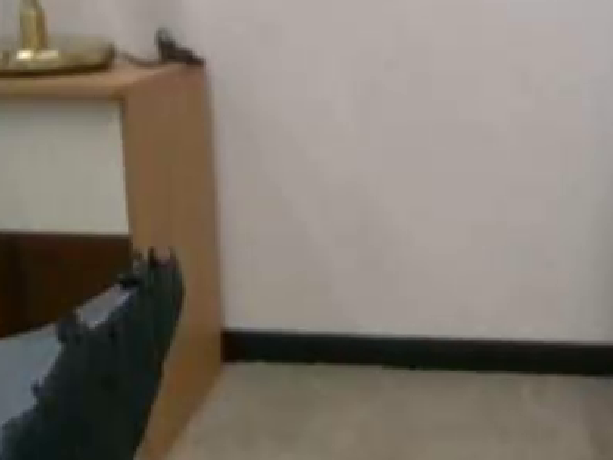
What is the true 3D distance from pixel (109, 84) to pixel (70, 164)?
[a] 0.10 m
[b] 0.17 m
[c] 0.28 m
a
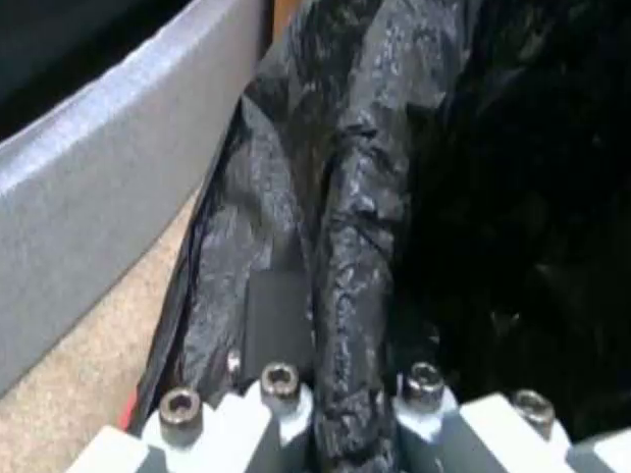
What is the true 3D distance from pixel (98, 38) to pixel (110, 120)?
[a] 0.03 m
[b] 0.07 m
b
